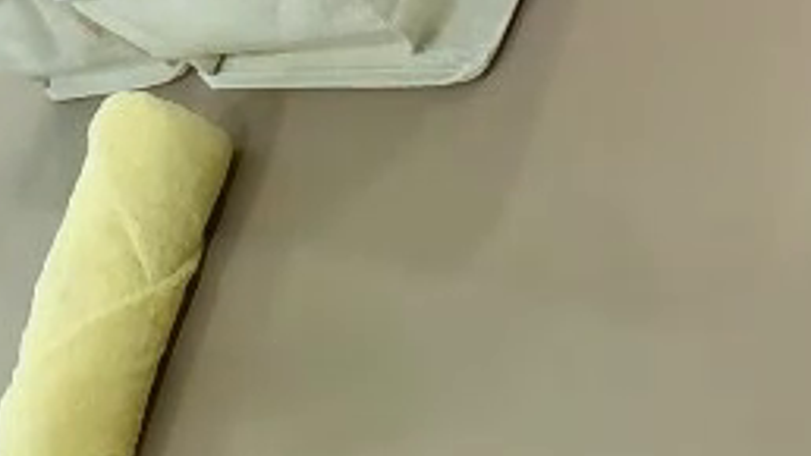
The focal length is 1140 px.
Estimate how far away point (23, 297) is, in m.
0.847
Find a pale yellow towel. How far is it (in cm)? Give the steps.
Pixel: (124, 259)
Endpoints: (38, 280), (172, 326)
Size in the image = √((172 − 38)² + (326 − 280)²) = 142 px
Physical size ≈ 7.8 cm
Depth = focal length × physical size / size in the image = 1140 × 7.8 / 142 = 62.6 cm
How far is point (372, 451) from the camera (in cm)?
45.8
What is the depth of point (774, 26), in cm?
36.0
